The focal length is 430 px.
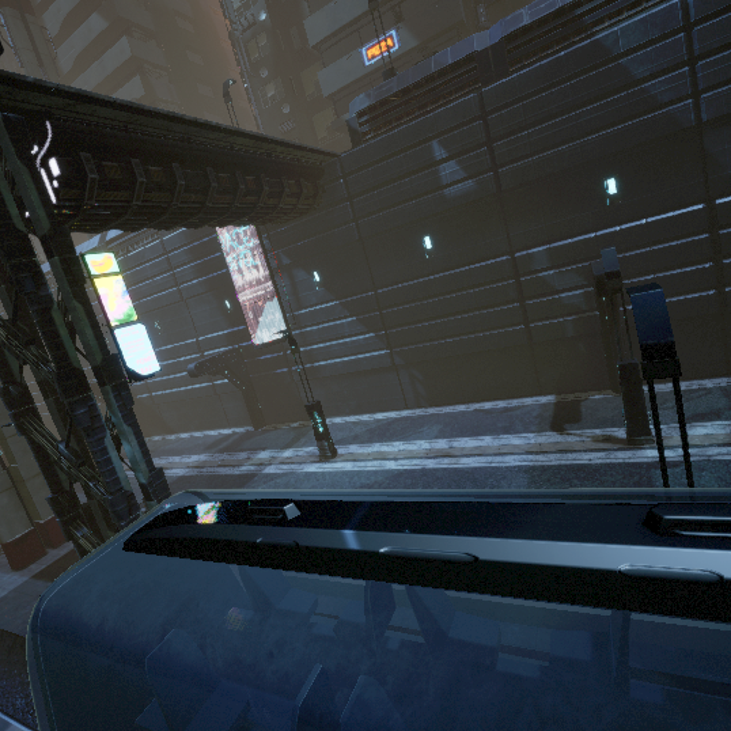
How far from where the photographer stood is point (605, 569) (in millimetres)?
2231

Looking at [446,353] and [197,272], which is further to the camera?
[197,272]

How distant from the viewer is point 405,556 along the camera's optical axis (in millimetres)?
2702

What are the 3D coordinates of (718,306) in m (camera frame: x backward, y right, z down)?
(-15.30, 11.67, -1.97)

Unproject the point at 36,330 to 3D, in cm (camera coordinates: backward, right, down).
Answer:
(-1076, -859, -90)

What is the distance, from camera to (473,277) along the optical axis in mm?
18075

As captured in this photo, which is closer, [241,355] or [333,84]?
[241,355]

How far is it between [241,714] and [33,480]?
17101 mm

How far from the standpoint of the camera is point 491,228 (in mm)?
17452

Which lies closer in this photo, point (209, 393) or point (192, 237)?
point (192, 237)

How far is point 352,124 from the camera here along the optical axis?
60.8 feet

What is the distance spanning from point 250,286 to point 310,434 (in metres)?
8.51

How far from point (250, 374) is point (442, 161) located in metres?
14.9

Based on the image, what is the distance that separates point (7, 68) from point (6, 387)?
67570 millimetres

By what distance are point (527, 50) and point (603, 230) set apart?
6.76 m

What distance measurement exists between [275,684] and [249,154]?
14909mm

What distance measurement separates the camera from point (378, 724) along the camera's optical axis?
287cm

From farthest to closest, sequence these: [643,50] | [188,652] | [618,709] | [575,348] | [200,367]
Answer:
[200,367] → [575,348] → [643,50] → [188,652] → [618,709]

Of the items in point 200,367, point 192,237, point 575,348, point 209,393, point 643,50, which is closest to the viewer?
point 643,50

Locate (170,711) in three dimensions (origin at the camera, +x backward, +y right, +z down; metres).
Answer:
(-3.55, -1.65, 2.90)

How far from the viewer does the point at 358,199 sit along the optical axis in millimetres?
18998

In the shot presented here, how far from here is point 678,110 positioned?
14.2 meters

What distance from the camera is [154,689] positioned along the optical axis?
3.52 meters
